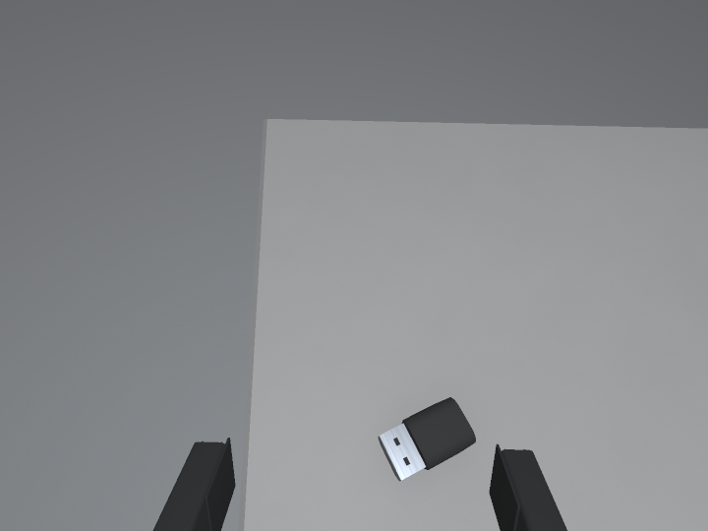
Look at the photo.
Q1. Checking: how far is the plug at <427, 439> from my camera right now?
A1. ~143 millimetres.

Q2. Pixel <430, 184> to the plug at <427, 439>, how far?
A2. ~106 millimetres.

Q3. Estimate how far from the lens pixel <99, 322> is.
A3. ~796 millimetres.

Q4. I want to know how far pixel <518, 347> is from the camera.
A4. ~170 millimetres.

Q5. Is pixel <542, 115> more remote from the camera than pixel <446, 311>? Write 1 for yes and 0 for no.
A5. 1

Q6. please estimate depth for pixel <380, 237>
A6. ~188 millimetres.

